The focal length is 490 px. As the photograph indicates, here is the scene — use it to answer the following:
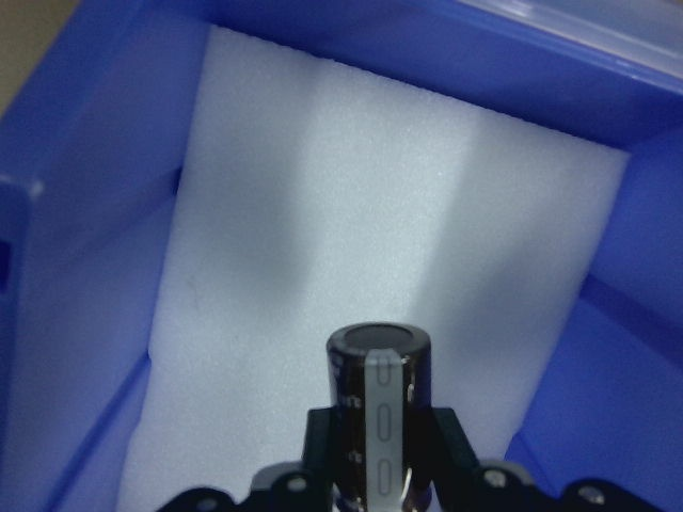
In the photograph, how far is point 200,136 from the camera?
0.751 feet

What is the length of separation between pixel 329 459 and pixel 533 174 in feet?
0.575

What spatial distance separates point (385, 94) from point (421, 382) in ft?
0.465

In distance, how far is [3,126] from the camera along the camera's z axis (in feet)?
0.388

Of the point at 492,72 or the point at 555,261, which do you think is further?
the point at 555,261

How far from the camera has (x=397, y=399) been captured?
0.449 feet

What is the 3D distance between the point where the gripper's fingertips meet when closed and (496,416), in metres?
0.142

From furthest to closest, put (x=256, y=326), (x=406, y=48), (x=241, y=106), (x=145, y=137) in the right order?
(x=256, y=326) → (x=241, y=106) → (x=406, y=48) → (x=145, y=137)

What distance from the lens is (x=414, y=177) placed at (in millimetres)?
239

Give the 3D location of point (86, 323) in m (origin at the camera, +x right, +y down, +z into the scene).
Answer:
(-0.093, 0.025, 0.176)

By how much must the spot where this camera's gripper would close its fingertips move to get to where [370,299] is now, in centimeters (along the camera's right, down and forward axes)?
(0.1, -3.6, 9.4)

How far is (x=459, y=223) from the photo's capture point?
0.246 meters

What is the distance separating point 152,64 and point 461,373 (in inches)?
8.20

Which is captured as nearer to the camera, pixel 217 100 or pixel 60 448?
pixel 60 448

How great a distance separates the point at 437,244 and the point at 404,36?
3.90 inches

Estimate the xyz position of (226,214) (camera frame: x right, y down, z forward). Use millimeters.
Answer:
(-59, -18, 239)

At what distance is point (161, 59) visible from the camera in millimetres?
172

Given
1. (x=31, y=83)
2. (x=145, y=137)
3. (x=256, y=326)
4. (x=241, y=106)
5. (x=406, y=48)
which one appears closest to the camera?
(x=31, y=83)

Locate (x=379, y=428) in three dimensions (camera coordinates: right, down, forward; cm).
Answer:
(0.9, 4.9, 13.7)

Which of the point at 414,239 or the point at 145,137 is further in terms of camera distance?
the point at 414,239

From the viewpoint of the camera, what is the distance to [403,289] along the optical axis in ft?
0.830

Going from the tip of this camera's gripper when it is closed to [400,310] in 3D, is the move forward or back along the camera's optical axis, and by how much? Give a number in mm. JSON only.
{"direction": "forward", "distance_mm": 96}

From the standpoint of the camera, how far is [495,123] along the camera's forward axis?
0.236 m

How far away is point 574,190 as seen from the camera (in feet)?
0.806

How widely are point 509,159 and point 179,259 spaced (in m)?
0.169

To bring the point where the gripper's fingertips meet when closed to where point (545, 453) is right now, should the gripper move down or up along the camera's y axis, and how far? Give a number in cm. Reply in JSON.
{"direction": "down", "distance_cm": 4.7}
